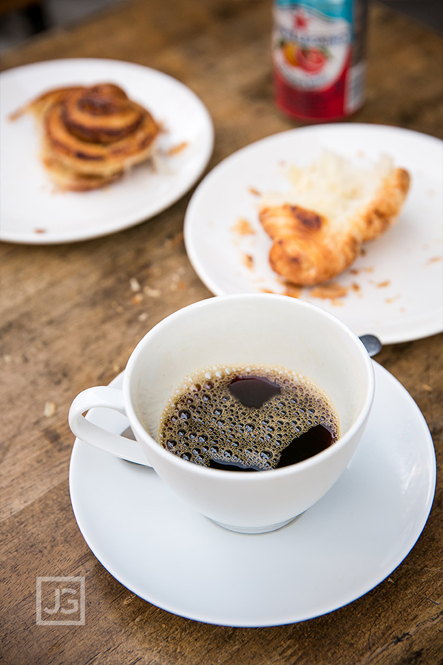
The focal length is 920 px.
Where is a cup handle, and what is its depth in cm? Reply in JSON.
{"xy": [98, 432], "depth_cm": 37.6}
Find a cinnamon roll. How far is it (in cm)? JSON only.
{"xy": [92, 134], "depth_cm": 59.1}
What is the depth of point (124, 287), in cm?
52.1
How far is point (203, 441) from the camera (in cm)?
38.3
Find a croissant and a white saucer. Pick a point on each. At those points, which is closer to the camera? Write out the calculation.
Croissant: pixel (331, 219), depth ≈ 50.7 cm
White saucer: pixel (274, 557), depth ≈ 36.2 cm
Comparison: 36.2 < 50.7
Closer: white saucer
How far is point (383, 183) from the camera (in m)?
0.514
